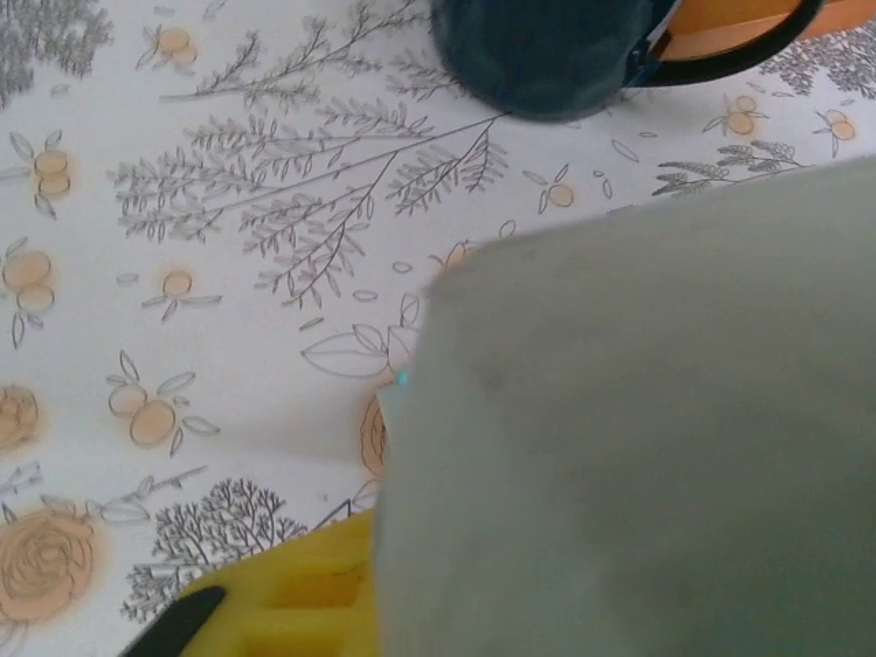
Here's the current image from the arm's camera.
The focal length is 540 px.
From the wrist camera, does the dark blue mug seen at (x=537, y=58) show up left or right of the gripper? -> right
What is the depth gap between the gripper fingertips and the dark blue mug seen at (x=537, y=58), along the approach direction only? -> approximately 124 millimeters
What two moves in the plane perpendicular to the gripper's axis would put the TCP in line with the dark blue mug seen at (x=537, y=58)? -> right: 28 millimeters, up: 76 millimeters
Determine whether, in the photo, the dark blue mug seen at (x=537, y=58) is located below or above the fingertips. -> above
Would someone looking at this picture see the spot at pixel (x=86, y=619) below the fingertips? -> yes
